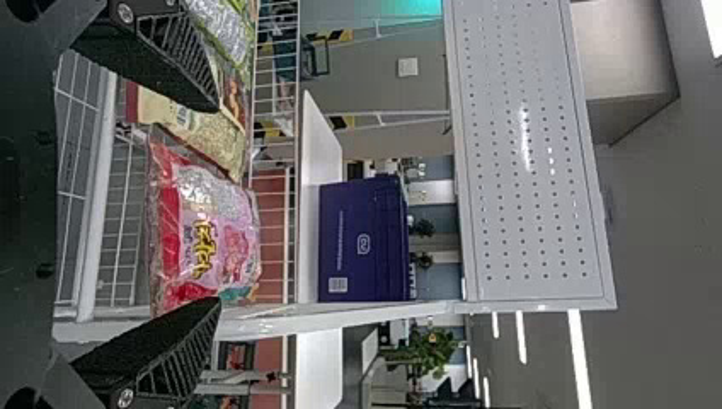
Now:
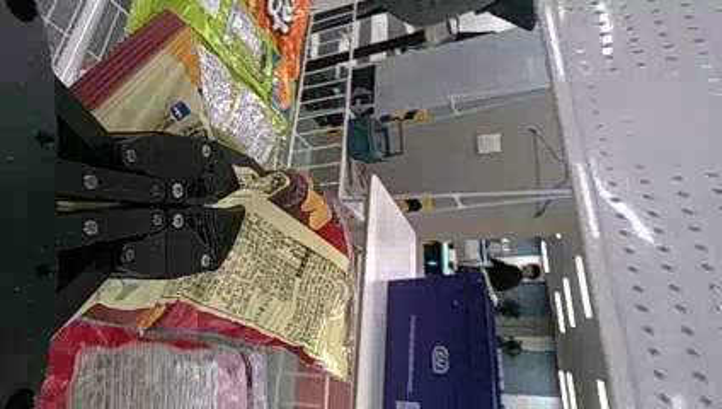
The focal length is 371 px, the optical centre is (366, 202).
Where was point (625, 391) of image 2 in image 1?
[464, 196]
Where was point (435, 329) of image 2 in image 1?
[359, 221]
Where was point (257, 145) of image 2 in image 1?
[237, 49]
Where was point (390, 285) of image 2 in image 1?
[322, 188]
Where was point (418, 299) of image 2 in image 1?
[344, 198]
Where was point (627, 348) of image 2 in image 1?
[468, 176]
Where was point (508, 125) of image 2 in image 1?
[423, 50]
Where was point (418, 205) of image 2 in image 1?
[343, 125]
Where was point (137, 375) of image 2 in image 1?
[200, 180]
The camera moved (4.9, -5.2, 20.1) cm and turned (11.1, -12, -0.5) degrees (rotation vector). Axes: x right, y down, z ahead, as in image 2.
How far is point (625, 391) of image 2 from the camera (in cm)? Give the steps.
Match in image 1: (464, 196)
Lens distortion: small
With the camera's turn undone = (464, 196) rotated by (-11.1, 12, 0.5) degrees = (556, 273)
Shift in y = 273 - 391 = -118 px
Pixels from centre = 273 - 202 = 71 px
Depth = (focal length * move down - pixels from centre * move ahead) / shift = (371 * (-5.2) - 71 * 20.1) / (-118) = (-1929.2 - 1427.1) / (-118) = -3356.3 / (-118) = 28.4 cm
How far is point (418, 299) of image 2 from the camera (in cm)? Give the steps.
Match in image 1: (344, 198)
Lens distortion: small
With the camera's turn undone = (344, 198) rotated by (-11.1, 12, 0.5) degrees = (422, 271)
Shift in y = 271 - 299 = -28 px
Pixels from centre = 271 - 202 = 69 px
Depth = (focal length * move down - pixels from centre * move ahead) / shift = (371 * (-5.2) - 69 * 20.1) / (-28) = (-1929.2 - 1386.9) / (-28) = -3316.1 / (-28) = 118.4 cm
